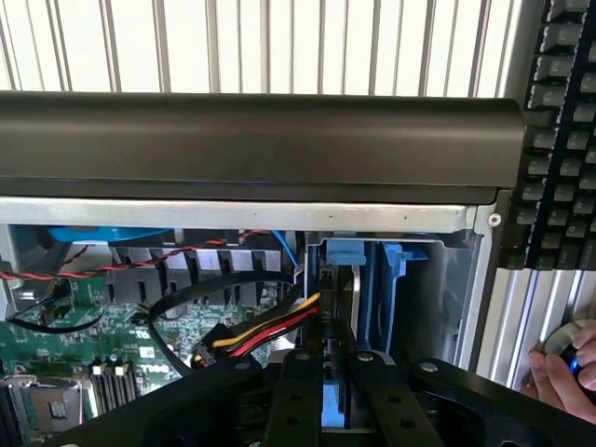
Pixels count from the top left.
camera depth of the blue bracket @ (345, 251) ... 16 cm
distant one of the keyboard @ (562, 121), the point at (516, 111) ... the keyboard @ (562, 121)
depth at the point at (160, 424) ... 8 cm
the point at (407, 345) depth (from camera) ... 22 cm
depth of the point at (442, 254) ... 19 cm
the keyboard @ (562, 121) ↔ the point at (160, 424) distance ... 32 cm
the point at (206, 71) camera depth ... 29 cm
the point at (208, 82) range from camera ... 29 cm
